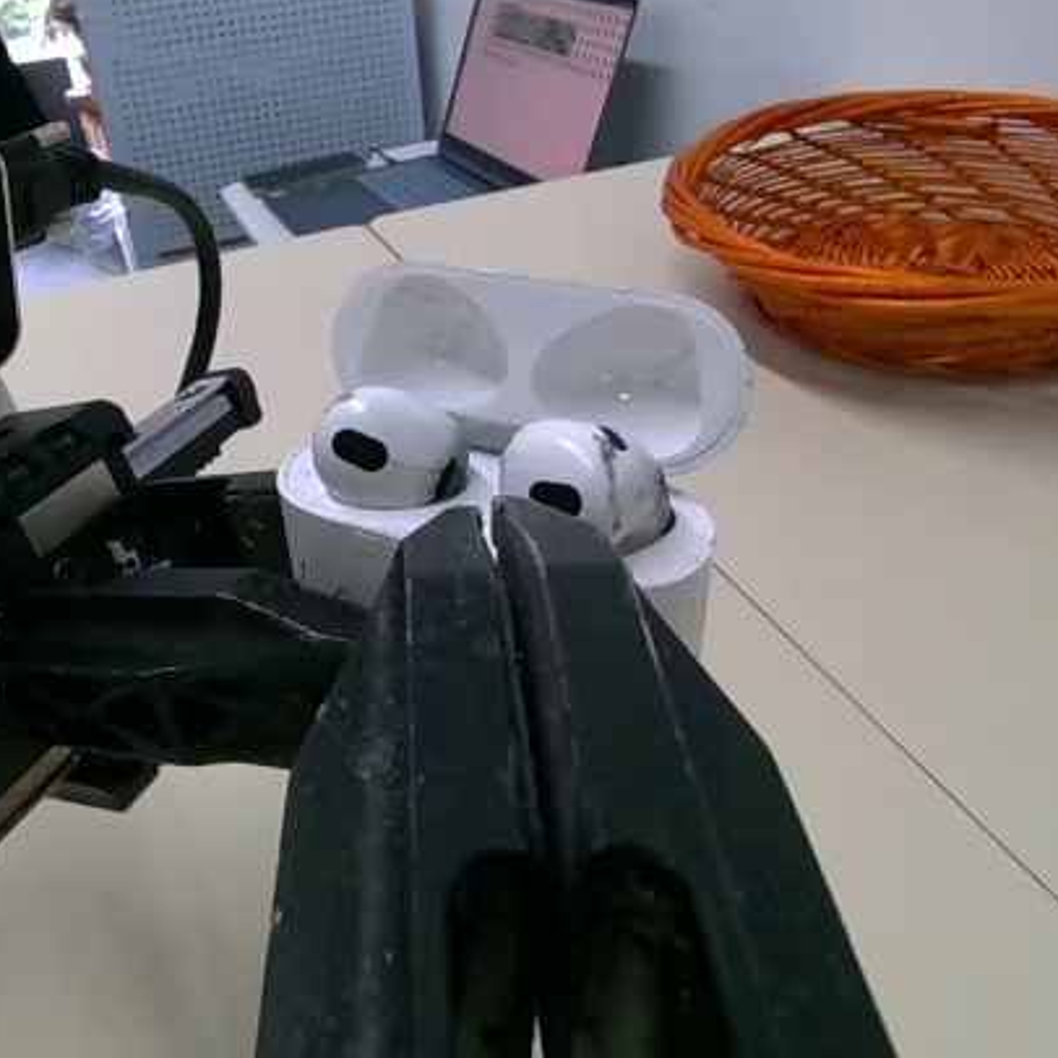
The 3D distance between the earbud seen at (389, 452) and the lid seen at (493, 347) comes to 2 cm.
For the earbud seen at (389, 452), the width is 2 cm.
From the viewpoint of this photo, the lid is 14 cm away.
